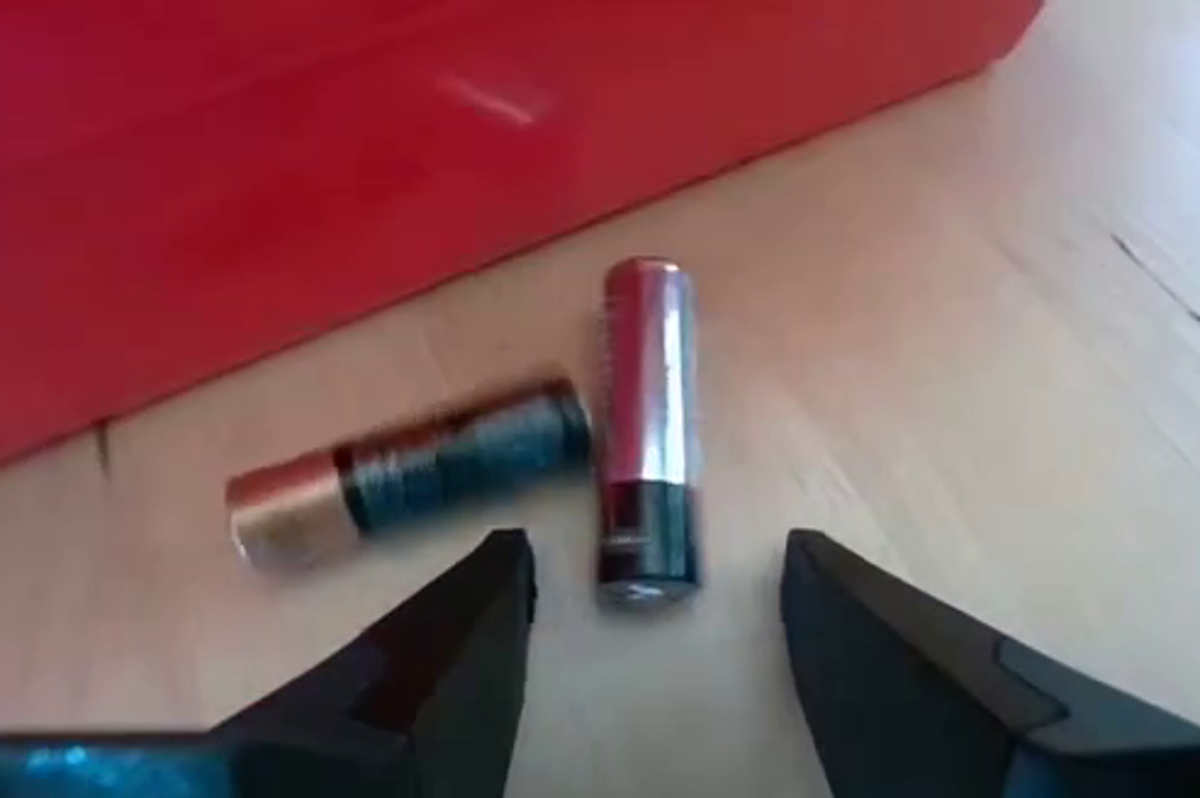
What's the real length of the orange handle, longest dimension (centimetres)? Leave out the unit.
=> not in the image
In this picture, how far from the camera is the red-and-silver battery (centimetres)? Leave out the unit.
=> 10.3
